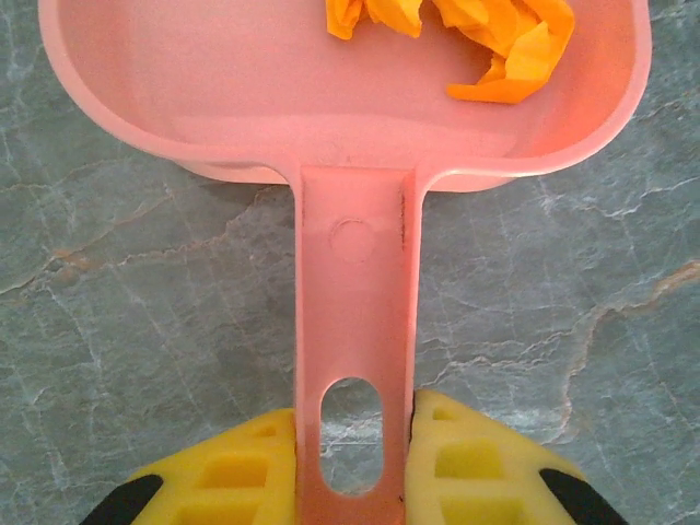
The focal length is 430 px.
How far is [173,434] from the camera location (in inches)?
5.19

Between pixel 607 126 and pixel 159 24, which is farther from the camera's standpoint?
pixel 159 24

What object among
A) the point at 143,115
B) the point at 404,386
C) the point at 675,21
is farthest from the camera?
the point at 675,21

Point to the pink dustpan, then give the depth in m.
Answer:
(220, 98), 0.125 m

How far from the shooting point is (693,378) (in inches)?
5.89

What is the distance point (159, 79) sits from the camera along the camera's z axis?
0.12 m

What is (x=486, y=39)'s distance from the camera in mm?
123

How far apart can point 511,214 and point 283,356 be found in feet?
0.28

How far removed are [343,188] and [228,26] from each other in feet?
0.25

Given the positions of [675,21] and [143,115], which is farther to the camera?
[675,21]

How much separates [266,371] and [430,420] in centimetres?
6.8

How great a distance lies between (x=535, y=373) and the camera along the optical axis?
0.470ft

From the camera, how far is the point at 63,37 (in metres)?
0.09

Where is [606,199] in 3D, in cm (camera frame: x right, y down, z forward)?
(8.8, -2.1, 14.3)

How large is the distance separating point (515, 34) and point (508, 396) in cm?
11.1

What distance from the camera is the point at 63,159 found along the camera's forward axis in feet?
0.41

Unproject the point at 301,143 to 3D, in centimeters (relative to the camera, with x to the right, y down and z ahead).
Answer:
(-1.3, -3.5, 12.6)

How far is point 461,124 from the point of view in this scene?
13.1 centimetres
